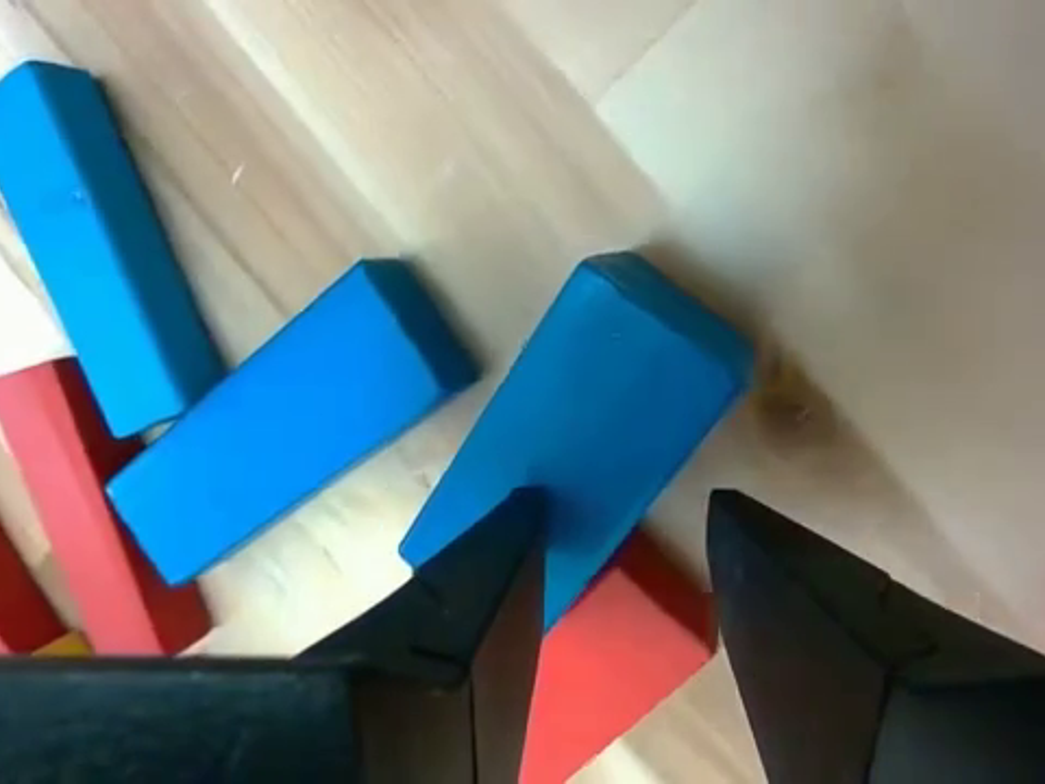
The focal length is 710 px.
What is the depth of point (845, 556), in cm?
8.0
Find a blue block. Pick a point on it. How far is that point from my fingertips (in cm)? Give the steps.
Where the fingertips would meet: at (633, 522), depth ≈ 11.0 cm
Blue block: at (42, 120), depth ≈ 13.5 cm
Forward = object depth - fingertip depth = 13.5 - 11.0 = 2.5 cm
Right of the fingertips ≈ -11.2 cm
Down from the fingertips ≈ -7.3 cm
Straight-line distance = sqrt(forward^2 + right^2 + down^2) = sqrt(2.5^2 + (-11.2)^2 + (-7.3)^2) = 13.6 cm
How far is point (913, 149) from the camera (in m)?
0.106
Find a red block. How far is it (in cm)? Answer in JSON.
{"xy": [142, 617], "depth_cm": 15.3}
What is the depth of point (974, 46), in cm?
10.1
